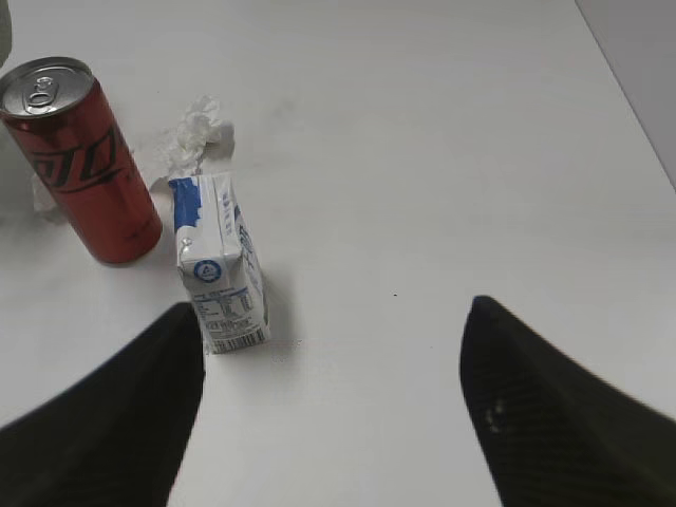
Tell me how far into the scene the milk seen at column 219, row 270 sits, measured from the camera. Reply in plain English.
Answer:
The image puts the milk seen at column 219, row 270 at a depth of 26.2 cm.
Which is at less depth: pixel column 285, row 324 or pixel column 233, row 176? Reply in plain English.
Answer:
From the camera's viewpoint, the closer of pixel column 285, row 324 and pixel column 233, row 176 is pixel column 285, row 324.
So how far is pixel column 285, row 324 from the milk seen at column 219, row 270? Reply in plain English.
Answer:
The distance from pixel column 285, row 324 to the milk seen at column 219, row 270 is 9.6 cm.
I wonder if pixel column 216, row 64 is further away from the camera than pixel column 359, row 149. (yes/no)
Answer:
yes
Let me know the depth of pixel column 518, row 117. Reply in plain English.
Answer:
The image puts pixel column 518, row 117 at a depth of 47.3 cm.
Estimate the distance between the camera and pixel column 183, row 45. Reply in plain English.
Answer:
Judging by eye, pixel column 183, row 45 is 55.6 cm from the camera.
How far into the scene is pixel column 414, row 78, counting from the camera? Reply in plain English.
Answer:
Pixel column 414, row 78 sits 51.2 cm from the camera.
